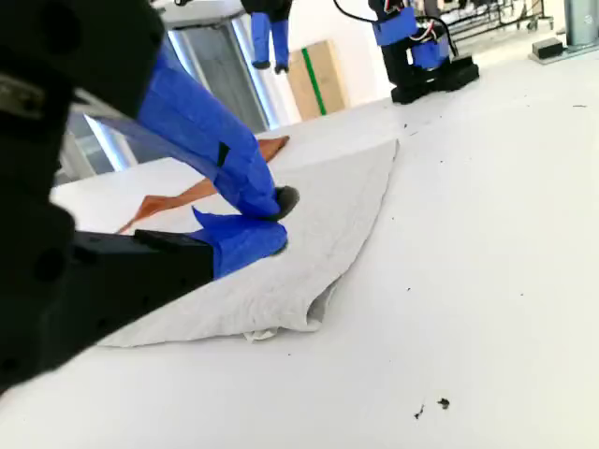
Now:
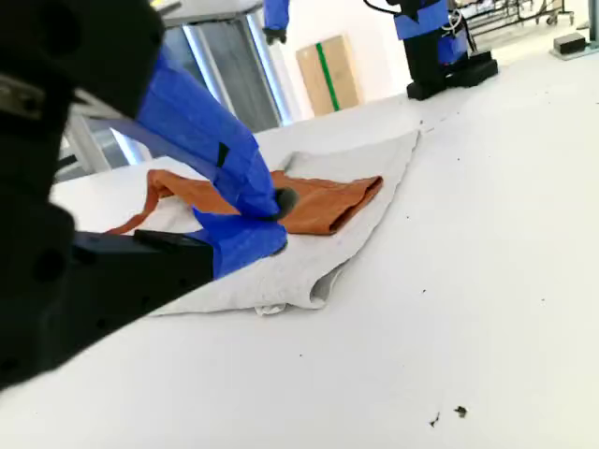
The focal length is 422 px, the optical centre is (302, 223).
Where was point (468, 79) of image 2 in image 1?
[450, 83]
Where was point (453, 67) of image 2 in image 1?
[435, 72]
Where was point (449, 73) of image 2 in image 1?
[431, 78]
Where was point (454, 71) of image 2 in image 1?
[436, 76]
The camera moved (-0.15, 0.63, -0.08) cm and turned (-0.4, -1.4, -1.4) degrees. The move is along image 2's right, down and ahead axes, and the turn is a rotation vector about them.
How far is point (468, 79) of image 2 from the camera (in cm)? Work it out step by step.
Same point in image 1: (450, 83)
Lens distortion: small
With the camera's turn undone = (450, 83) rotated by (0.4, 1.4, 1.4) degrees = (466, 82)
Shift in y = 82 - 79 = 3 px, too small to triangulate
Estimated depth ≈ 56.4 cm
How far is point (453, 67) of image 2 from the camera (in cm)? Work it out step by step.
Same point in image 1: (435, 72)
Lens distortion: small
With the camera's turn undone = (435, 72) rotated by (0.4, 1.4, 1.4) degrees = (451, 71)
Shift in y = 71 - 67 = 4 px, too small to triangulate
Estimated depth ≈ 58.6 cm
